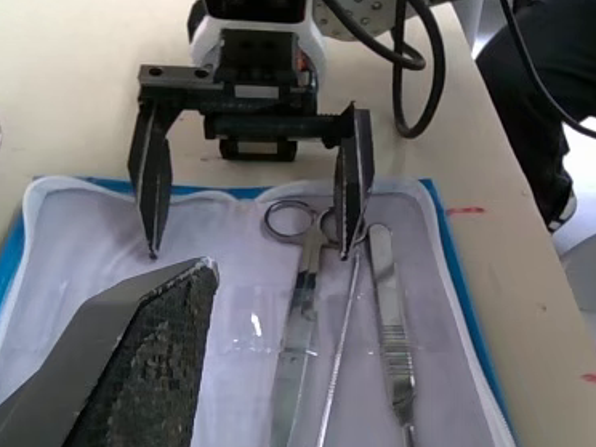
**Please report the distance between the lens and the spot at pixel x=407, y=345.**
About 21.9 cm.

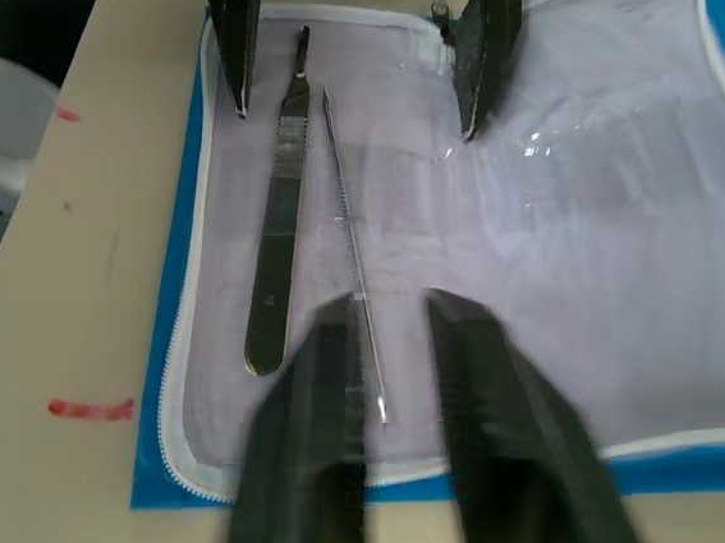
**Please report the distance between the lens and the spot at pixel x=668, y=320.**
About 13.4 cm.

